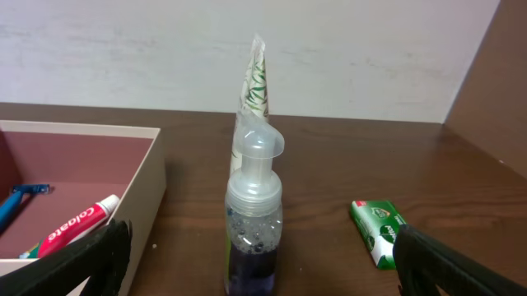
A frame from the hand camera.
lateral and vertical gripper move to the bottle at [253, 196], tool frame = 0.2 inches left, then 1.4 inches down
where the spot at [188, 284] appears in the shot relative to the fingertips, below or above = below
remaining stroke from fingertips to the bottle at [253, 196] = 3.2 inches
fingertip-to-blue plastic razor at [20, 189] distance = 14.8 inches
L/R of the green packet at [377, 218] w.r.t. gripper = right
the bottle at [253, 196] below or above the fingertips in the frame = above
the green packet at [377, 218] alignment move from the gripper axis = 5.4 inches right, then 5.4 inches down
